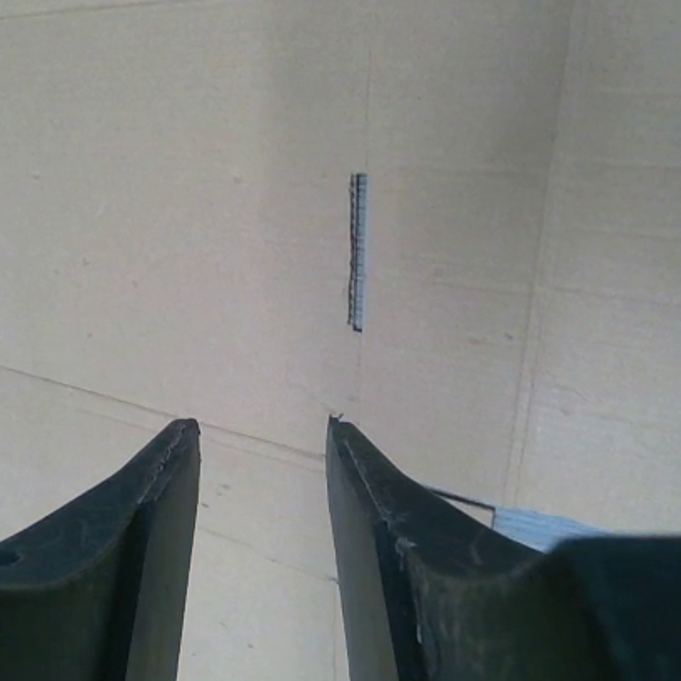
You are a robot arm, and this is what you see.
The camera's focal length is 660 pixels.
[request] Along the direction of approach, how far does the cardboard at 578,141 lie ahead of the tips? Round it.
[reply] ~9 centimeters
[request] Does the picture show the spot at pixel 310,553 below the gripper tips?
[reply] Yes
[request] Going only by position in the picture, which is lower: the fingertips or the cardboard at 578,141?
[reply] The fingertips
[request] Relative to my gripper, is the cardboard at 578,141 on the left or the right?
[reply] Right
